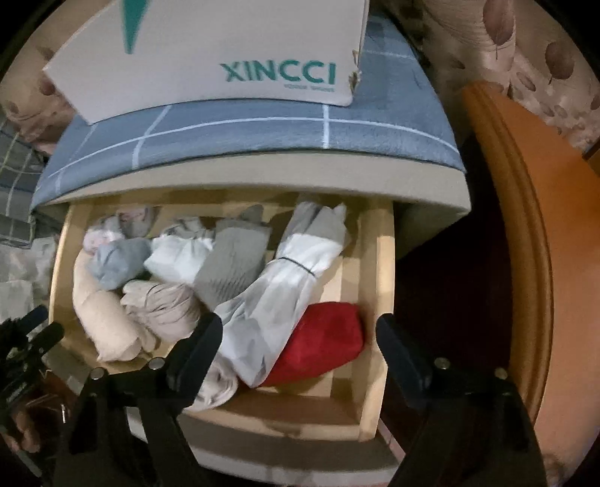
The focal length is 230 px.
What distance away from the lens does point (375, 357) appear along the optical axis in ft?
0.572

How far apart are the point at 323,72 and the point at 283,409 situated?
11.05 inches

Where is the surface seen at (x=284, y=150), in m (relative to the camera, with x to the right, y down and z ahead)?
(-0.007, -0.060, 0.123)

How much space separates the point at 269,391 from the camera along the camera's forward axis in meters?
0.241

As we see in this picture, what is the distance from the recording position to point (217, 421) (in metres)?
0.176

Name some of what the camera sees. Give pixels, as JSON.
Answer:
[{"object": "long white roll", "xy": [274, 300]}, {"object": "white box marked XINCCI", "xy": [225, 56]}]

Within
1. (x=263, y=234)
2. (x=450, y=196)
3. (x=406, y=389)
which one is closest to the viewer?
(x=406, y=389)

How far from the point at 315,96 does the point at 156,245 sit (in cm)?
23.2

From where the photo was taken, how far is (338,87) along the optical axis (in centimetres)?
10.3

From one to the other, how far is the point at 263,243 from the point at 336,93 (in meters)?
0.162

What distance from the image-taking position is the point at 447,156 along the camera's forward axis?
11.0 centimetres

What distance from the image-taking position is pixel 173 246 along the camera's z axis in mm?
235

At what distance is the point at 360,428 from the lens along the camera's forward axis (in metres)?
0.162

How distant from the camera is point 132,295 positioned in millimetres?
220

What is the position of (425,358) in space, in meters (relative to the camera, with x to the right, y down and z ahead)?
(0.047, 0.038, 0.070)

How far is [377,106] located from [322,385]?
27.7 centimetres

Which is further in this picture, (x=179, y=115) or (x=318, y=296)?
(x=318, y=296)

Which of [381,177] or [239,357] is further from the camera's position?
[239,357]
